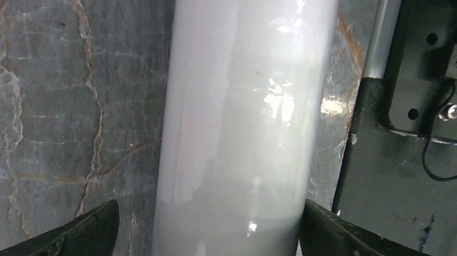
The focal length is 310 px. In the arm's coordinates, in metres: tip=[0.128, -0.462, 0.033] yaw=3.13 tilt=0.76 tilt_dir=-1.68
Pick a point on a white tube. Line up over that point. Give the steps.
White tube: at (252, 39)
Spot straight below the gripper: (207, 207)
Error right in the image ≈ 0.012 m
Error up in the image ≈ 0.067 m
Image right, in the arm's axes = (cos(yaw), sin(yaw)) = (cos(3.13), sin(3.13)) = (-1.000, 0.012)
Image up, in the arm's axes = (-sin(yaw), cos(yaw)) = (-0.012, -1.000)
Move = error right * image right + error up * image up = 0.012 * (-1.000, 0.012) + 0.067 * (-0.012, -1.000) = (-0.013, -0.067) m
Goal = tip + move = (0.128, -0.462) + (-0.013, -0.067) = (0.115, -0.529) m
Distance to move = sqrt((-0.013)^2 + (-0.067)^2) = 0.068 m
Already lined up (within 0.02 m)? 0.068 >= 0.02, so no
